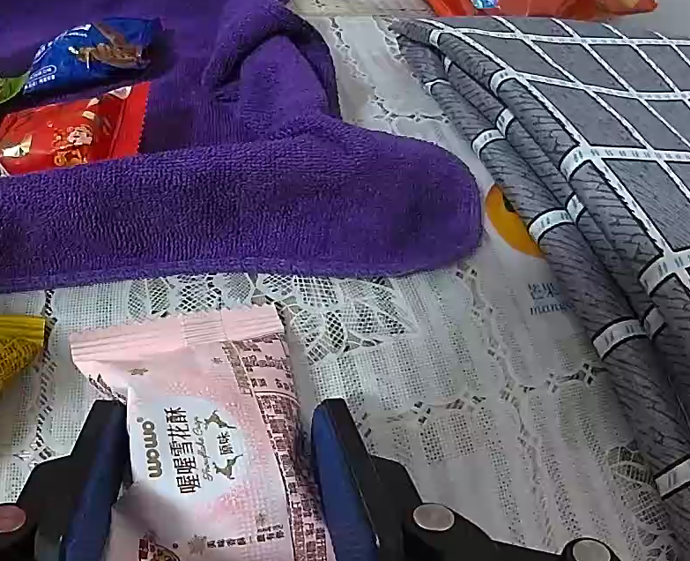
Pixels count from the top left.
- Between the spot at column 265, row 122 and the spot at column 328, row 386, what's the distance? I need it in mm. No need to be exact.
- They're about 79 mm apart.
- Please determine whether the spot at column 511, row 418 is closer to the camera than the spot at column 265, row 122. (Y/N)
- Y
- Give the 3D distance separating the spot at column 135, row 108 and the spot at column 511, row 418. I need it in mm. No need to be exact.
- 147 mm or so.
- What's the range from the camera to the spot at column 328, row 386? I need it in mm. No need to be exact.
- The spot at column 328, row 386 sits about 133 mm away.
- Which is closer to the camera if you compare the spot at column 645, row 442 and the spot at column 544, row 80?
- Pretty sure it's the spot at column 645, row 442.
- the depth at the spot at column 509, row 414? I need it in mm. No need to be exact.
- The spot at column 509, row 414 sits about 133 mm away.
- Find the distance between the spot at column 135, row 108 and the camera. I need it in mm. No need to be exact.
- I'd estimate 163 mm.
